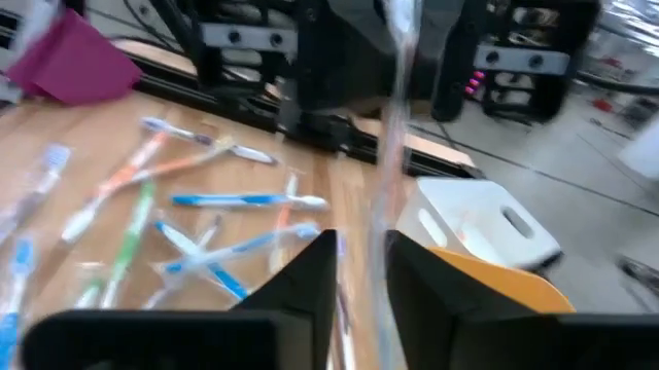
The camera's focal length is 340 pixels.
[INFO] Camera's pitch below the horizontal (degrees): 35
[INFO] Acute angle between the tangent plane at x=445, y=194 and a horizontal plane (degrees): 63
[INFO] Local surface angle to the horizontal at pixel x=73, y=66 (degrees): 71
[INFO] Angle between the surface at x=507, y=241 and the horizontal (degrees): 46
